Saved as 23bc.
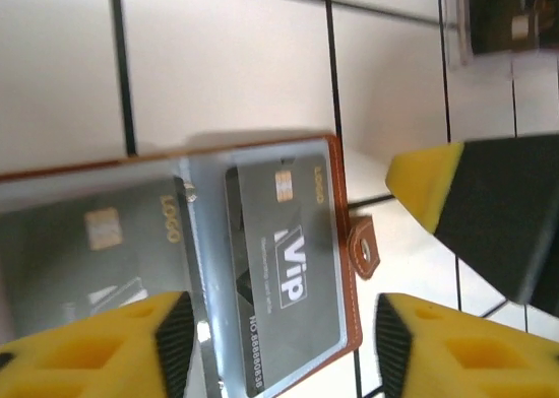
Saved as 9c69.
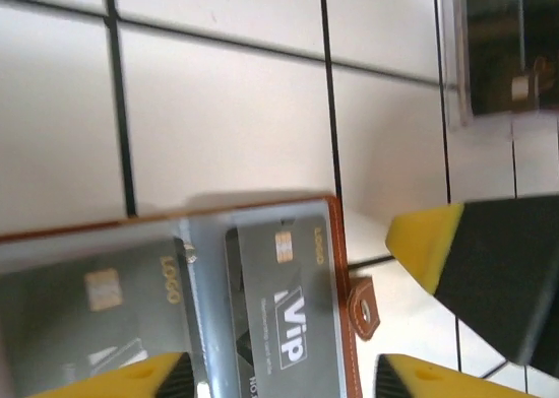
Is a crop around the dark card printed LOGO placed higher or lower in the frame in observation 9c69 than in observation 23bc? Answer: Lower.
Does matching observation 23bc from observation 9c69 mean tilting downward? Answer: Yes.
